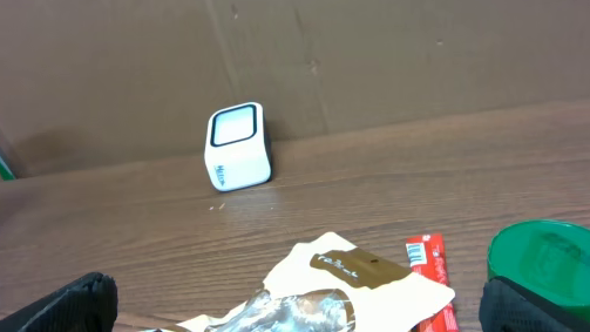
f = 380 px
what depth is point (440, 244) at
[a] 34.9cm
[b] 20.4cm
a

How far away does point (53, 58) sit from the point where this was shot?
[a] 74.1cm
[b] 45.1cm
a

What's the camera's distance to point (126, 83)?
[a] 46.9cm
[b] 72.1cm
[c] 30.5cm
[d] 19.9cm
b

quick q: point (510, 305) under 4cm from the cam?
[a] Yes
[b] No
b

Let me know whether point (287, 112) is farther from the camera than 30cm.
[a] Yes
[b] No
a

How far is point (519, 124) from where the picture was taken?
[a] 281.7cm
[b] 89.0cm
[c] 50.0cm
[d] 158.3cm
c

